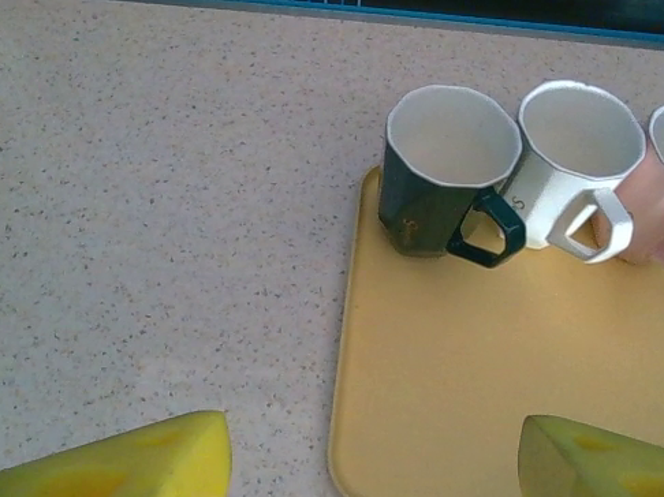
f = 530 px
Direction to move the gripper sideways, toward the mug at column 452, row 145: right.
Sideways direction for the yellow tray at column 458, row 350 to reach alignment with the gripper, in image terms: left.
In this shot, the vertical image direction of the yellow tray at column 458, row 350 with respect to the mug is down.
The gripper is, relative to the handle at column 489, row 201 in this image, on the left.
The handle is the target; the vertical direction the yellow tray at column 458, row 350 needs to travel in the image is up.
